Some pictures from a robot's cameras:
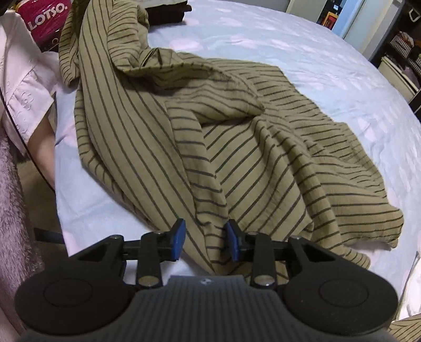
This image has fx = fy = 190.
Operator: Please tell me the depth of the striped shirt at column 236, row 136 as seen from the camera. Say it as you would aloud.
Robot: Eight inches.
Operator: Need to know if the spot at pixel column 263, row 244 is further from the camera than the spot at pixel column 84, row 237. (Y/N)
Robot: N.
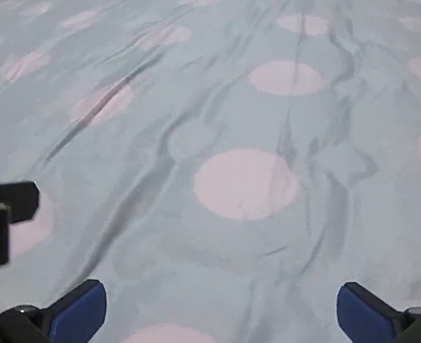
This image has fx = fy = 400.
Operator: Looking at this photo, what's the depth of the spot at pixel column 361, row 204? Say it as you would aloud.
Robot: Eleven inches.
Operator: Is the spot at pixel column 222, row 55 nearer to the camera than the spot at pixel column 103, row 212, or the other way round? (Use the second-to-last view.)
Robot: The spot at pixel column 103, row 212.
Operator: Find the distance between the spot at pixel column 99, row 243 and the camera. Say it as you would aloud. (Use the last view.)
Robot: Ten inches.
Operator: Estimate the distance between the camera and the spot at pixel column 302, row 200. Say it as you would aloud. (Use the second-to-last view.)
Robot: Seven inches.
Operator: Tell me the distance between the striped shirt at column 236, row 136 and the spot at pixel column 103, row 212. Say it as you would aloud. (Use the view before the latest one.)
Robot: Six inches.
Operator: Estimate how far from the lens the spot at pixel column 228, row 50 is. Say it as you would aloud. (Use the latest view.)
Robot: Eighteen inches.
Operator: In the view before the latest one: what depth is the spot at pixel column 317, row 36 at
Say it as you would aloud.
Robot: Twenty-eight inches.
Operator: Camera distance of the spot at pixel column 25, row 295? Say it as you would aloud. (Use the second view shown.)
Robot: Nine inches.
